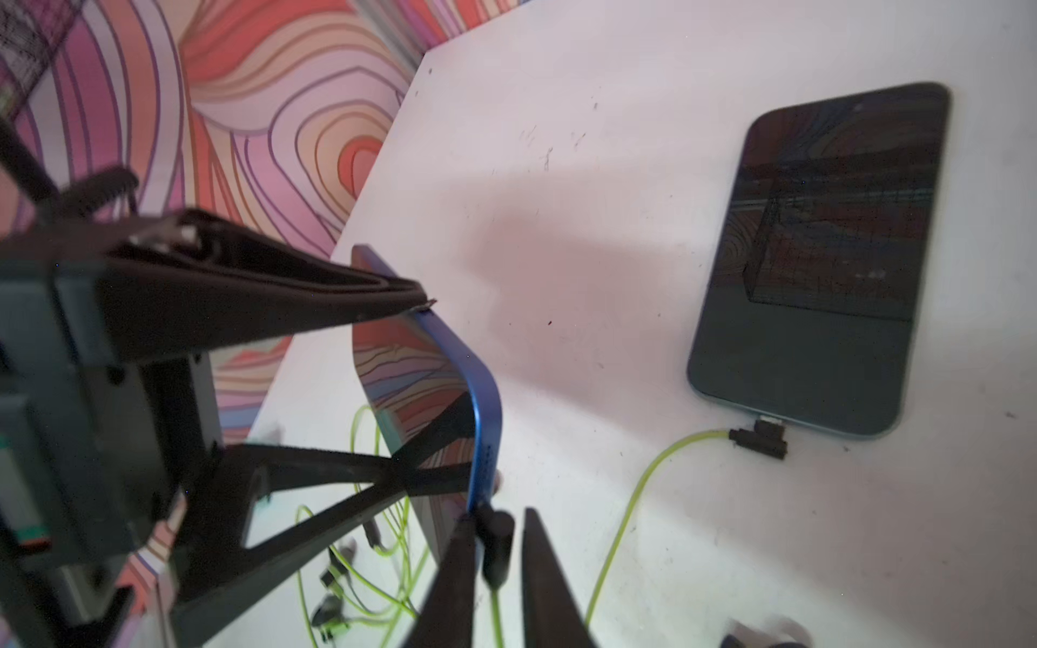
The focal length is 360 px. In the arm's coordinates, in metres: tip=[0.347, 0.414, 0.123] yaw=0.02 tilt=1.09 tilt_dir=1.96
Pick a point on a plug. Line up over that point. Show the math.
Plug: pixel (497, 549)
Going straight down, the gripper lands at: (503, 530)
Error right in the picture ≈ 0.000 m
Error up in the picture ≈ -0.004 m
Picture right, in the arm's axes = (cos(yaw), sin(yaw)) = (cos(0.02), sin(0.02)) = (1.000, 0.020)
Picture up, in the arm's axes = (-sin(yaw), cos(yaw)) = (-0.020, 1.000)
Move = error right · picture right + error up · picture up = 0.000 · (1.000, 0.020) + (-0.004) · (-0.020, 1.000) = (0.000, -0.004) m
New position = tip + move = (0.347, 0.414) + (0.000, -0.004) = (0.347, 0.410) m
Distance to move = √(0.000² + (-0.004)²) = 0.004 m
Lined up before the move (within 0.02 m)? 0.004 < 0.02, so yes
